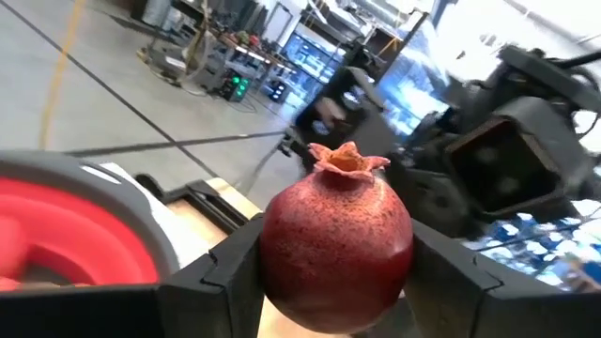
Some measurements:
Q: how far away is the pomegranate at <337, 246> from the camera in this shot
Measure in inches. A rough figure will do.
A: Roughly 3 in from the viewpoint.
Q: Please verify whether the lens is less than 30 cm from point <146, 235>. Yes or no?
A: yes
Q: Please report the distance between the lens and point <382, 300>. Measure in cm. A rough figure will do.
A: Somewhere near 8 cm.
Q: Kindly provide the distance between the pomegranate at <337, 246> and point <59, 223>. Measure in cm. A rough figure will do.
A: About 25 cm.
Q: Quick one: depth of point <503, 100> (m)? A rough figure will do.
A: About 0.20 m from the camera.
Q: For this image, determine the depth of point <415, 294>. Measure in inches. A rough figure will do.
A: I'd say 3 in.
